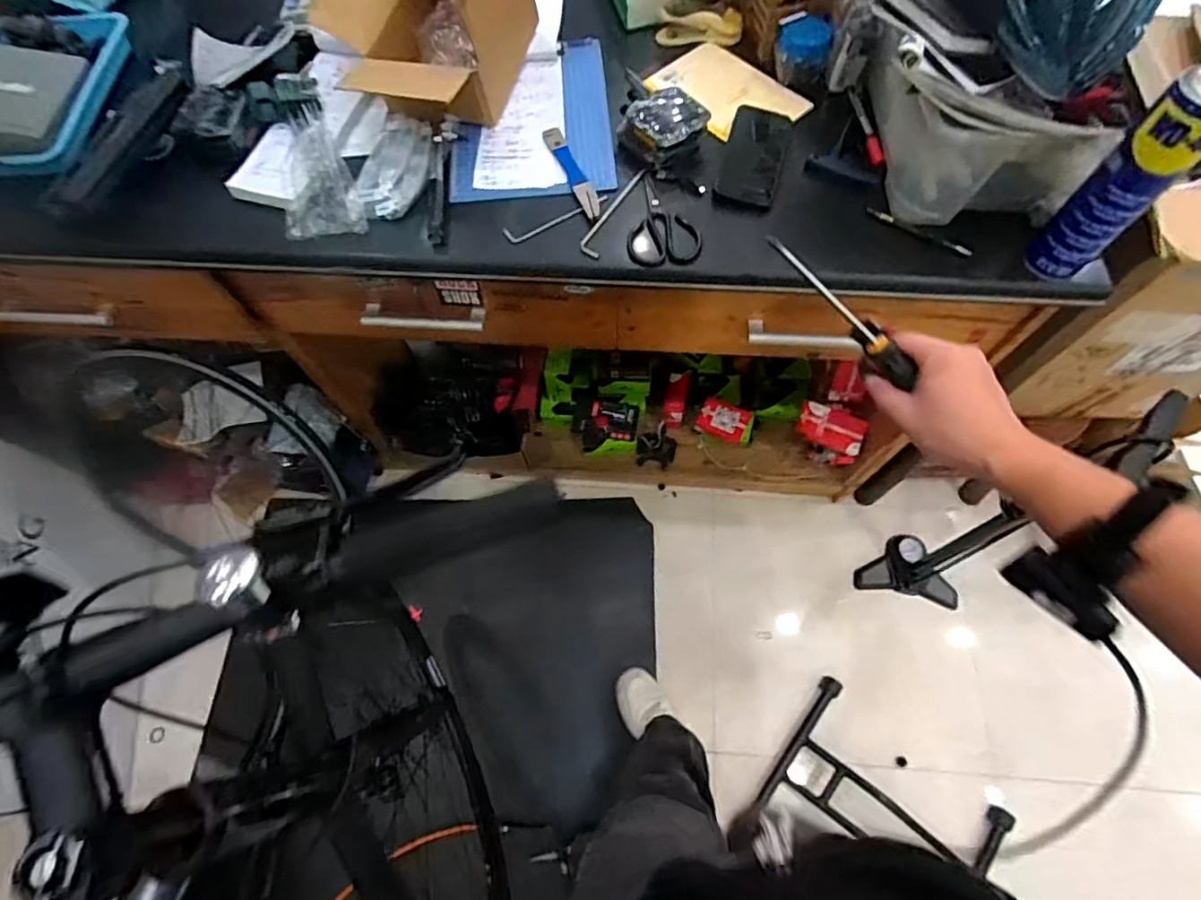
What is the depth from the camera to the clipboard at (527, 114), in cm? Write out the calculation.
Edges: (452, 148), (614, 147)
Actual span parallel to the image plane ≈ 23.1 cm
Span in the image = sqrt((614 - 452)^2 + (148 - 147)^2) = 162 px
Focal length ≈ 570 px
Distance from the camera = focal length * actual span / span in the image = 570 * 23.1 / 162 = 81.3 cm
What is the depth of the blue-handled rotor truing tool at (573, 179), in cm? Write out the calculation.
Edges: (549, 129), (598, 219)
Actual span parallel to the image plane ≈ 13.8 cm
Span in the image = sqrt((598 - 549)^2 + (219 - 129)^2) = 102 px
Distance from the camera = focal length * actual span / span in the image = 570 * 13.8 / 102 = 77.1 cm
